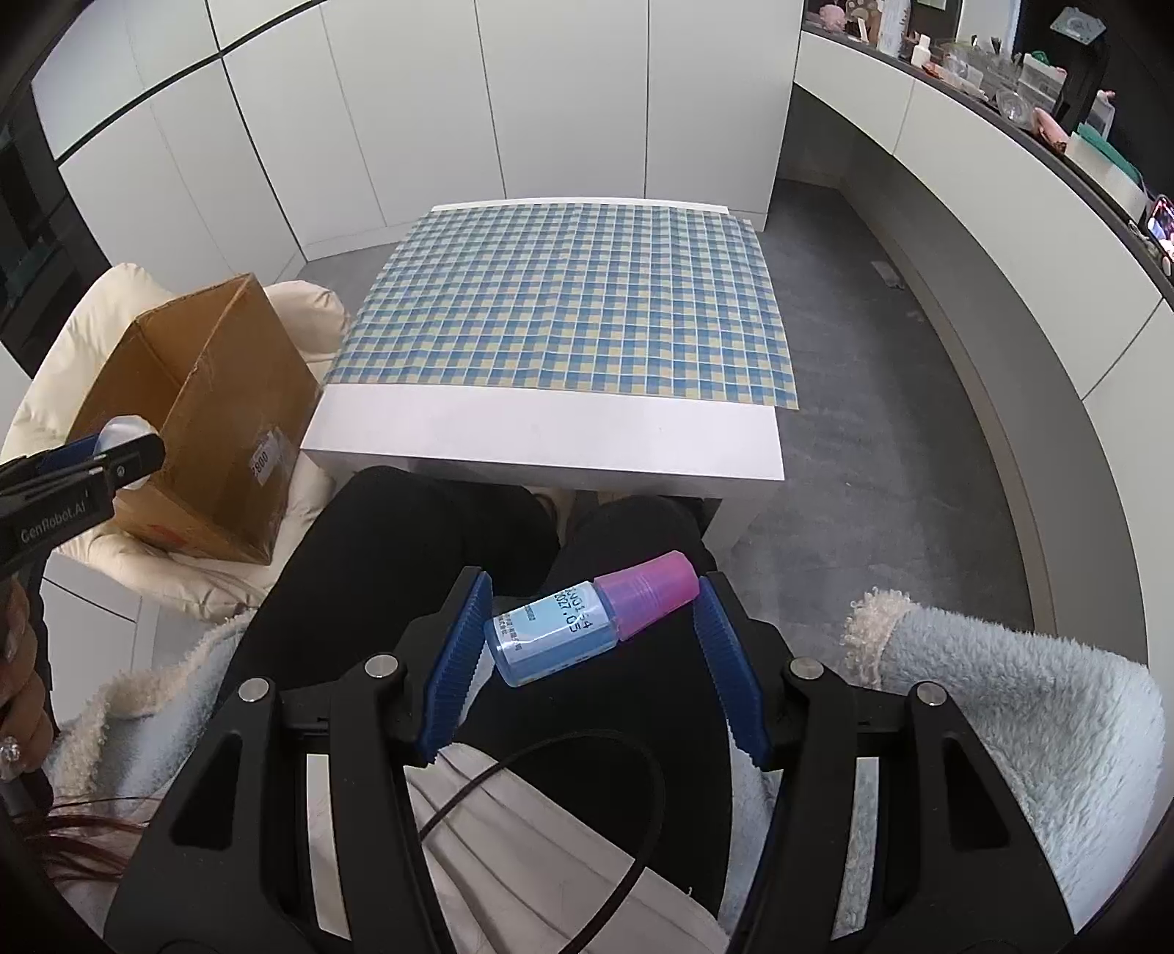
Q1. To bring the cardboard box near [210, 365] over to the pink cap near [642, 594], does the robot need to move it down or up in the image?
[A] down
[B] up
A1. A

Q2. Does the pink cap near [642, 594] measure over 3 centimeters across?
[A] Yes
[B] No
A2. B

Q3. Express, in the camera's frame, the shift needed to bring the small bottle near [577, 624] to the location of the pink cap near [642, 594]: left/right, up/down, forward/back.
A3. Right by 1.6 centimeters, up by 0.5 centimeters, forward by 0.7 centimeters

